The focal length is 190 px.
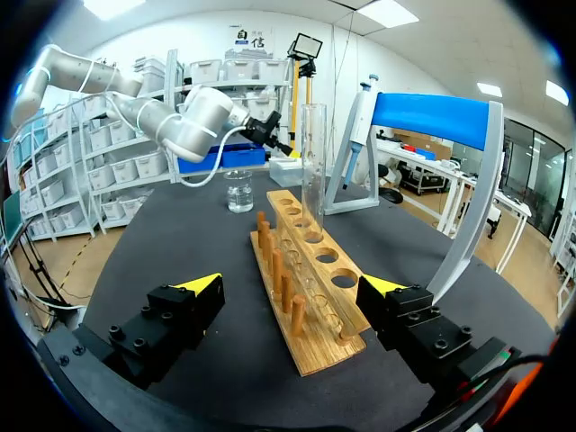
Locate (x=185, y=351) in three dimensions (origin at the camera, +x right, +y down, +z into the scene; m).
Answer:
(-0.111, 0.148, 0.133)

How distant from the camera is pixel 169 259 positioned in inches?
10.20

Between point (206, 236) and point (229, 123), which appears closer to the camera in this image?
point (206, 236)

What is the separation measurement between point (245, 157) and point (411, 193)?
270.5cm

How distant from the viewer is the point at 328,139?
98.64 inches

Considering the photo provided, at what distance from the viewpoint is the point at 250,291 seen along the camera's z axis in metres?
0.224

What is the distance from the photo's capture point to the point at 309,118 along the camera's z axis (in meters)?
0.131

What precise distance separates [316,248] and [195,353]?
6.65 inches

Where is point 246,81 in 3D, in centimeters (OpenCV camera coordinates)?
(-42.0, -117.7, 141.4)

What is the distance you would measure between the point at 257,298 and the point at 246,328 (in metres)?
0.046

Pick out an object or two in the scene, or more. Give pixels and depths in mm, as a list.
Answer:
- rack (301, 271): 235 mm
- tube (312, 162): 149 mm

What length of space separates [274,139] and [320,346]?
20.28 inches

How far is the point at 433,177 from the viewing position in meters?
2.654

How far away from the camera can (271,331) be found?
0.172 m

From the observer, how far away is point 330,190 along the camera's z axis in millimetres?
401

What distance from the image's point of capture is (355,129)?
300mm

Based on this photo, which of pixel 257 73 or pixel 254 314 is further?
pixel 257 73

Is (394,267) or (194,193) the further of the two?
(194,193)
